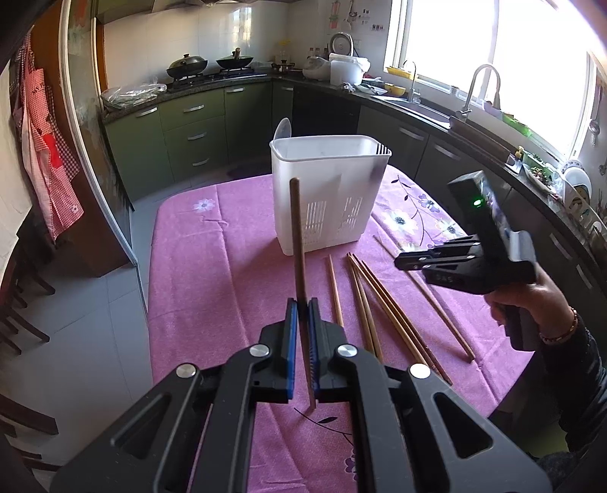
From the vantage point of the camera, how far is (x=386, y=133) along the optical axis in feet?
3.128

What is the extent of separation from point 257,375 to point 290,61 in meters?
2.407

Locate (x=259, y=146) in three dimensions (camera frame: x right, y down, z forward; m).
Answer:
(-0.350, -0.866, 1.818)

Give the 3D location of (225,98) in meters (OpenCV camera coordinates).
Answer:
(-0.539, -1.071, 1.350)

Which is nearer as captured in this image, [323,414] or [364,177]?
[323,414]

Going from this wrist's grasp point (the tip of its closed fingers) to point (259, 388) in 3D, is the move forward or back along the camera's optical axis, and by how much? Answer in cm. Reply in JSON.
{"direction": "back", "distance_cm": 6.4}

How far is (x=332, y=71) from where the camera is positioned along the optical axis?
3.687 ft

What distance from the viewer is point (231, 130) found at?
5.149 feet

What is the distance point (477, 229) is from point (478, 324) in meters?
0.209

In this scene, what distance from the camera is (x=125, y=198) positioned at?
136.4 cm

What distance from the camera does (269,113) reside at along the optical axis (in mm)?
1638

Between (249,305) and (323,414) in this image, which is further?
(249,305)

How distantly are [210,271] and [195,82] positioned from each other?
67.63 inches

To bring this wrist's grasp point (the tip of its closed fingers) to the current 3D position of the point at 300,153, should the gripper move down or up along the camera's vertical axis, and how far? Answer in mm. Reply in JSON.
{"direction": "up", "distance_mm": 155}

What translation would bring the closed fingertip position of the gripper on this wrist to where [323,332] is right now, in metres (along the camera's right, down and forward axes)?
(0.009, 0.000, -0.038)

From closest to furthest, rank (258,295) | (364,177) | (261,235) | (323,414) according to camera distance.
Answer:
(323,414)
(364,177)
(258,295)
(261,235)

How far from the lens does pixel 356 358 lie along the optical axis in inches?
2.93

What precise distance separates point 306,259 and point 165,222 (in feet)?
0.886

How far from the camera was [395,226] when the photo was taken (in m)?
0.405

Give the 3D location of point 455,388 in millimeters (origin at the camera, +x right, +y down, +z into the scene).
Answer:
(199, 180, 209)

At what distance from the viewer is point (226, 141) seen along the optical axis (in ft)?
5.271

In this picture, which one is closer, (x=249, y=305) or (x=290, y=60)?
(x=249, y=305)

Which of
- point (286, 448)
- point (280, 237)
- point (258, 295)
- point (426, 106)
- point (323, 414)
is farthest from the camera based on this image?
point (426, 106)

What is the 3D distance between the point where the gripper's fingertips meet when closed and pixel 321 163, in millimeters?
164

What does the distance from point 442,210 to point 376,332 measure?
0.350m

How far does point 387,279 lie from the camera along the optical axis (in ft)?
1.066
